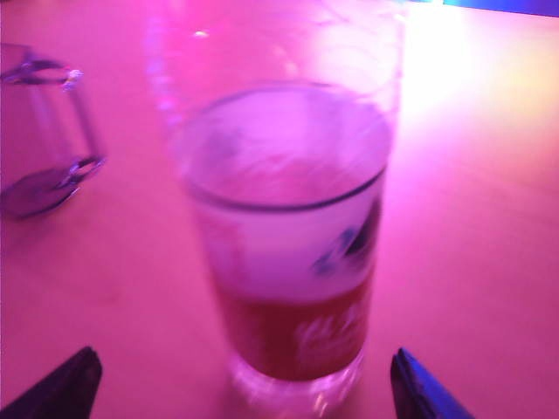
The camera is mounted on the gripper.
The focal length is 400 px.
Question: Which is closer to where the photo was taken from, the spot at pixel 184,351 or the spot at pixel 288,345?
Answer: the spot at pixel 288,345

Question: Tell me the distance from the viewpoint to the spot at pixel 94,251.
Answer: Somewhere near 27.1 cm.

Question: Tell which is farther away: the spot at pixel 122,319 or the spot at pixel 234,376.
Answer: The spot at pixel 122,319 is deeper.

Question: How far is the spot at pixel 234,376 located from the spot at pixel 122,319?
Answer: ~8.0 cm

Question: how far is it the spot at pixel 494,319 to the spot at pixel 408,36
Answer: Somewhere around 41.5 cm.

Question: Depth of the spot at pixel 494,319 from the viewer?
Answer: About 21.0 cm.

Question: The spot at pixel 408,36 is how far from the camera?
Answer: Somewhere near 51.3 cm.

